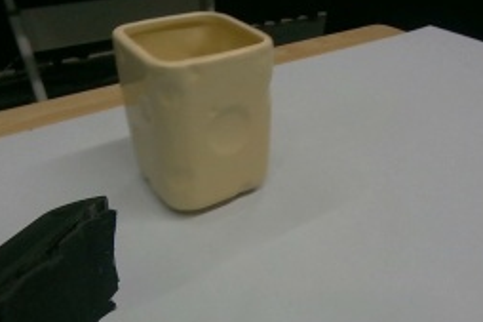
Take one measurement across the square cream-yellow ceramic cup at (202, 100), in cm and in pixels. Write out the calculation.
True size ≈ 13.2 cm
Edge pixels: (188, 15), (219, 201)
Size in pixels = sqrt((219 - 188)^2 + (201 - 15)^2) = 189 px
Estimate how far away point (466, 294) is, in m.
0.250
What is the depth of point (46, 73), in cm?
194.6
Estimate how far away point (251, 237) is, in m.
0.280
